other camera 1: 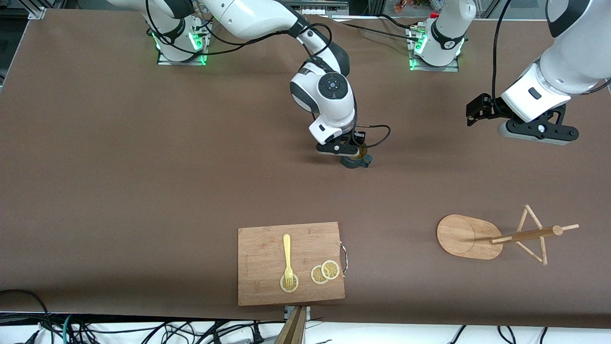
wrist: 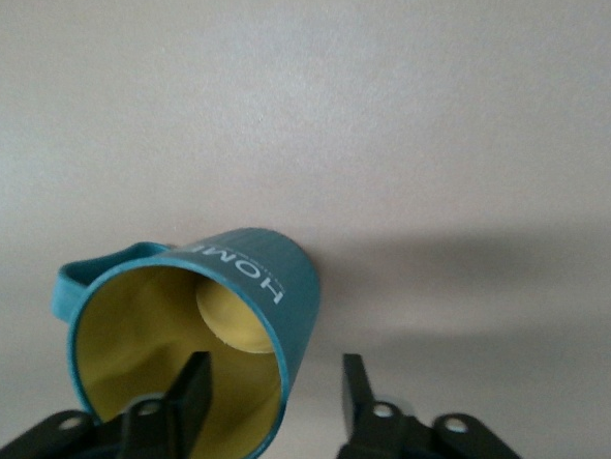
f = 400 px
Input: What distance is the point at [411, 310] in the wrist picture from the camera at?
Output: 21.6 cm.
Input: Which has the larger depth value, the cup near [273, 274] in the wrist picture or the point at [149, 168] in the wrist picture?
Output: The point at [149, 168] in the wrist picture.
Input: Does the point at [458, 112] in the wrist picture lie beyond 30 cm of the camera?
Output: No.
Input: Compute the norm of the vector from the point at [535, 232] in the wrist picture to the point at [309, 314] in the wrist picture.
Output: 12.0 cm.
